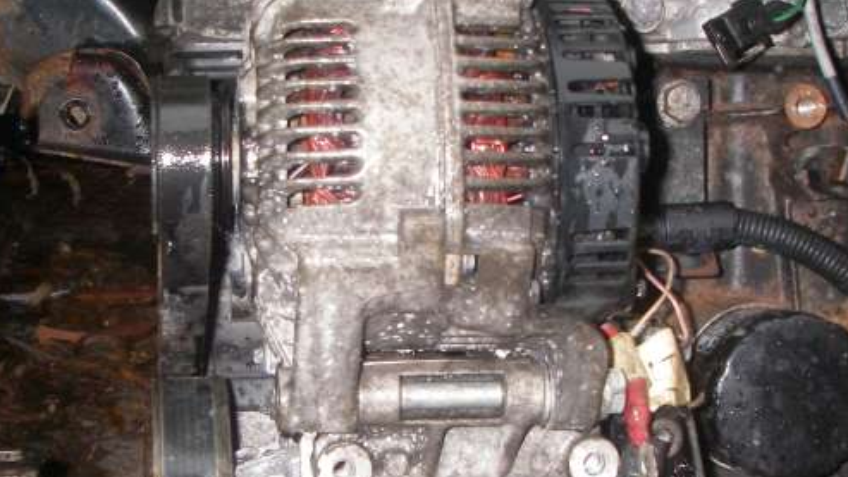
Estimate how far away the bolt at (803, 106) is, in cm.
73.5
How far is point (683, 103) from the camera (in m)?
0.71
